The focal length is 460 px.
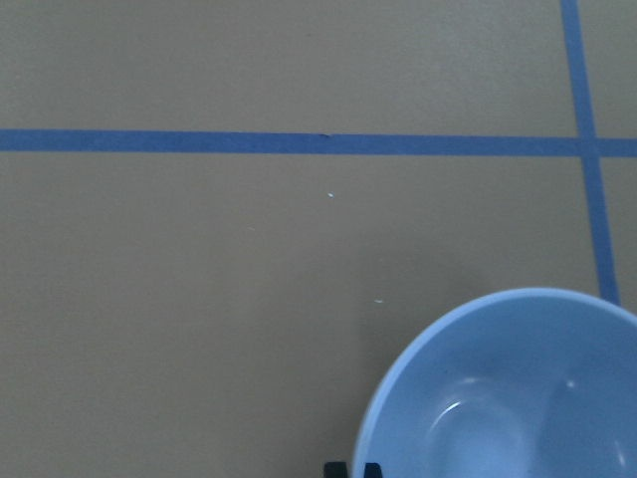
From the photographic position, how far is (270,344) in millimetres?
195

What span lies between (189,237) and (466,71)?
0.155 m

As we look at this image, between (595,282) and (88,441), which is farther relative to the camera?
(595,282)

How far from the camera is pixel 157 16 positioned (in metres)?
0.213

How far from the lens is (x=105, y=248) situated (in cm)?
19.3

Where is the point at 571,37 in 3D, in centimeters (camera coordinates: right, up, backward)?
(13.2, 10.6, -24.0)

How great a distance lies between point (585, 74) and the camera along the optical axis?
23.7 centimetres

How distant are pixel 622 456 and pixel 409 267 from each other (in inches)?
4.25

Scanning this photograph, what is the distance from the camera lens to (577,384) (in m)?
0.181

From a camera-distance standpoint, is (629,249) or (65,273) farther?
(629,249)

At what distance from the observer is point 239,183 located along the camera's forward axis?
20.5 centimetres

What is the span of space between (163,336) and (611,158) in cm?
22.9

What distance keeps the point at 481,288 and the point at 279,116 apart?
0.121m

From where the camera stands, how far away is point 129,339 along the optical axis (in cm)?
18.8

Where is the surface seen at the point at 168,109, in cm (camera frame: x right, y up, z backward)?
(-6.7, 5.9, -20.6)

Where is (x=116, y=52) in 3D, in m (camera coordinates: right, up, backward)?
(-0.091, 0.085, -0.207)

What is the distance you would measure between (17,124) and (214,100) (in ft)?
0.275

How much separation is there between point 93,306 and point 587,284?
22.1 centimetres

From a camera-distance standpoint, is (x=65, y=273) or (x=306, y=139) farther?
(x=306, y=139)

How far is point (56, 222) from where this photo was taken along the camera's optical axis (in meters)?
0.192

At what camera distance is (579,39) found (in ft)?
0.788
